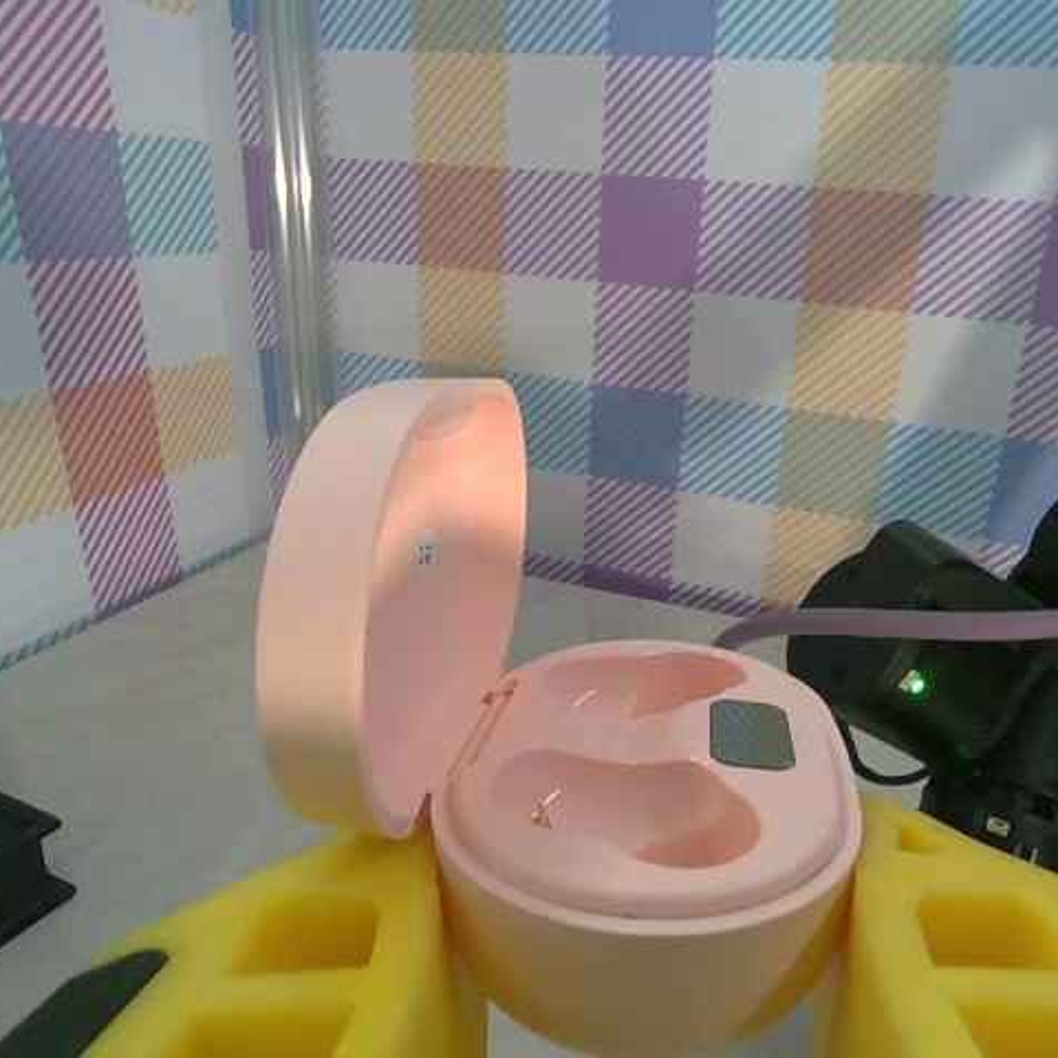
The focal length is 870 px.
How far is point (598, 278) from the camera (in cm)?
75.1
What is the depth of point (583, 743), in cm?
8.3
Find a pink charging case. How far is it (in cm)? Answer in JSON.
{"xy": [642, 810], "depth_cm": 7.8}
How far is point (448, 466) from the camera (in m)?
0.091
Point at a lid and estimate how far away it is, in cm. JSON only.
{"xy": [393, 578], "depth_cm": 8.1}
